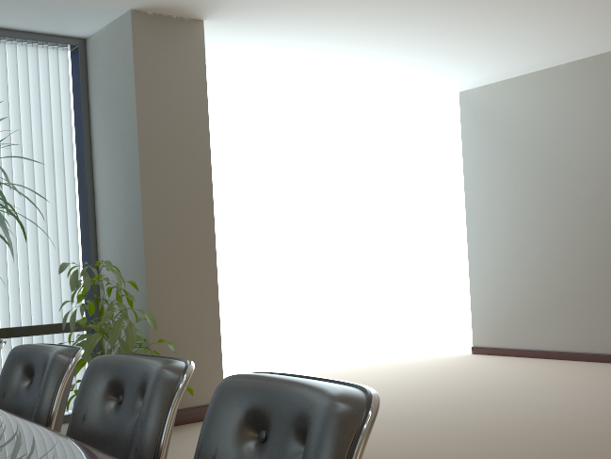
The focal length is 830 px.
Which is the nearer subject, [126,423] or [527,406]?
[126,423]

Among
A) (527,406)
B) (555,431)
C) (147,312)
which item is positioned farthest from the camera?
(527,406)

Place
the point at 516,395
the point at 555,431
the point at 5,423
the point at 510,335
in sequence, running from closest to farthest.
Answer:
the point at 5,423 → the point at 555,431 → the point at 516,395 → the point at 510,335

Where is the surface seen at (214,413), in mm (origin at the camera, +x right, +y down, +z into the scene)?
(-221, 446, 1996)

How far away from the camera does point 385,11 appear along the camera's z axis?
6479 mm

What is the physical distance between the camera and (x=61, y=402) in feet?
9.85

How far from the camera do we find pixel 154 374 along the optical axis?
2357mm

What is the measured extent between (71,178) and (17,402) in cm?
368

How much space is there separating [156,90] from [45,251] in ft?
5.15

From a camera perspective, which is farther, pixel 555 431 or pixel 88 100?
pixel 88 100

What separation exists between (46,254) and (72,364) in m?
3.75

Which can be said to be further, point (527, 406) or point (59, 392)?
point (527, 406)

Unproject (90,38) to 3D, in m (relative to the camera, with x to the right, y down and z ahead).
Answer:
(-1.70, -1.51, 6.68)

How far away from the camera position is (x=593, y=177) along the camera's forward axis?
326 inches

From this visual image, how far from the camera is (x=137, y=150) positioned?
6.05 m

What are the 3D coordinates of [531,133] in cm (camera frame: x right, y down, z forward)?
(241, -102, 889)

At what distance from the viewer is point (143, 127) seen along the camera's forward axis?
6.08 meters

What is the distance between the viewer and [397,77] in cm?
878

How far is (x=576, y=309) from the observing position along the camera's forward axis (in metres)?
8.45

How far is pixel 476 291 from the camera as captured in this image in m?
9.52

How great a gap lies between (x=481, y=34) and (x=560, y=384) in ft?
10.1

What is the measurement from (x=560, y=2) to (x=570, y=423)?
10.6 ft

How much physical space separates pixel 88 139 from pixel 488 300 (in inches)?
193
